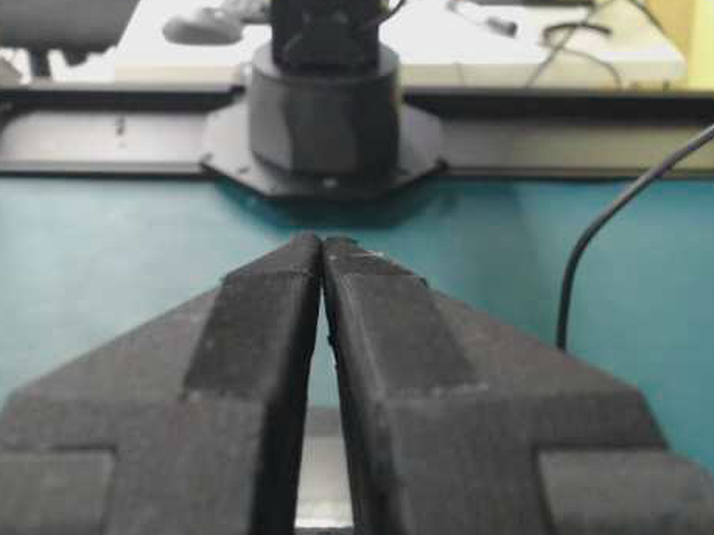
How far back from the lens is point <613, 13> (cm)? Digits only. 122.7
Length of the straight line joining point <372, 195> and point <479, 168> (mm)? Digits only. 133
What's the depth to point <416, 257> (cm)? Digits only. 72.0
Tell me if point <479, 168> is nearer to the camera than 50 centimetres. no
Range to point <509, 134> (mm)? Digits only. 903
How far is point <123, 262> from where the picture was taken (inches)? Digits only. 27.5
